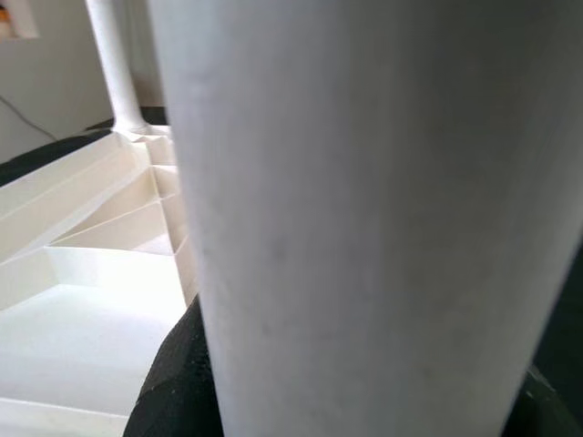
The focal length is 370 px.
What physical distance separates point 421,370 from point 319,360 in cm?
1.6

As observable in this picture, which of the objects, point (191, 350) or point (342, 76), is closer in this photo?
point (342, 76)

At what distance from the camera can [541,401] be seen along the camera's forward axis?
0.064 metres

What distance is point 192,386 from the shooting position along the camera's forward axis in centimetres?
6.1

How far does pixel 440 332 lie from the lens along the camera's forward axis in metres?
0.053

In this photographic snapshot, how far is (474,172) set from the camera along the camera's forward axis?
0.044m

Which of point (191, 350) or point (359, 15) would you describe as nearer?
point (359, 15)

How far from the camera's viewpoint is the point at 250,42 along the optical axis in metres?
0.041

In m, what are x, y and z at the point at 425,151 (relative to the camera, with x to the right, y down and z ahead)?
(0.016, -0.007, 0.043)

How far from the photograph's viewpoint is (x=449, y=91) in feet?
0.132

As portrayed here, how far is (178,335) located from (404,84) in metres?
0.057

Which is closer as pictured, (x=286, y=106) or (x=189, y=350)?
(x=286, y=106)

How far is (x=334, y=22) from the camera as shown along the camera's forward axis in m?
0.039

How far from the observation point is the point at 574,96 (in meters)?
0.043

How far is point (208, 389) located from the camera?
63 millimetres

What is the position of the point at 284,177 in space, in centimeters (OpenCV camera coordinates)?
(-0.1, -0.5, 4.7)

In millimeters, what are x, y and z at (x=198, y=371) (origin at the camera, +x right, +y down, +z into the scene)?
(-16, 27, 63)

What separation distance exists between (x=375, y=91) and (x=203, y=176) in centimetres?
2.6

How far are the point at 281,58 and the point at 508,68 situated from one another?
0.98 inches

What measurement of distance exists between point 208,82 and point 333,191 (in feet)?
0.068
